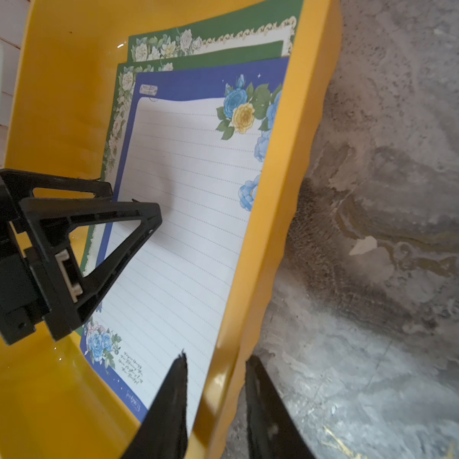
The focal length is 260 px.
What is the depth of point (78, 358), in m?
0.256
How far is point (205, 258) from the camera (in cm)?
16.9
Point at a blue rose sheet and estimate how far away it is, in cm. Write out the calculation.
Pixel: (203, 113)
Opposite edges: (135, 415), (213, 67)
Size in the image = √((213 - 135)² + (415 - 67)²) = 357 px
Real size ≈ 25.0 cm
Distance = focal length · real size / size in the image = 260 · 25.0 / 357 = 18.2 cm
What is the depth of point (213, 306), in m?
0.164
